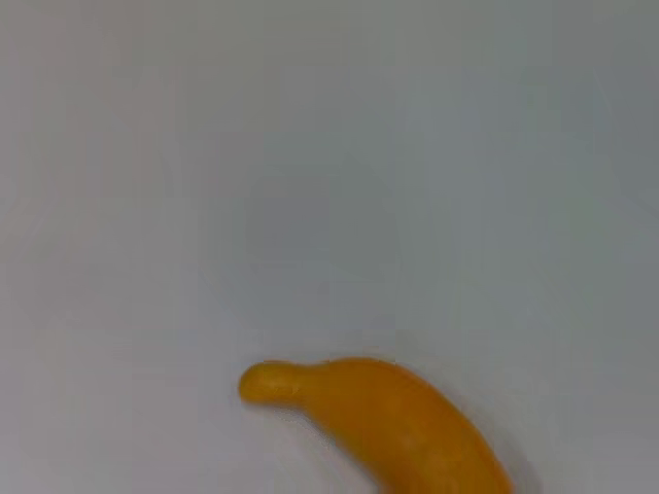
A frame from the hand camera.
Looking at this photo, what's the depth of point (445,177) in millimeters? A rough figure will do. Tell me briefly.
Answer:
The camera is 252 mm from point (445,177).
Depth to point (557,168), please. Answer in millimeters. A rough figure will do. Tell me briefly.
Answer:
Somewhere near 249 mm.
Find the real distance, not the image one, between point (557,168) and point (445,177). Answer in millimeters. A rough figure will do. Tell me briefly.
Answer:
Roughly 44 mm.
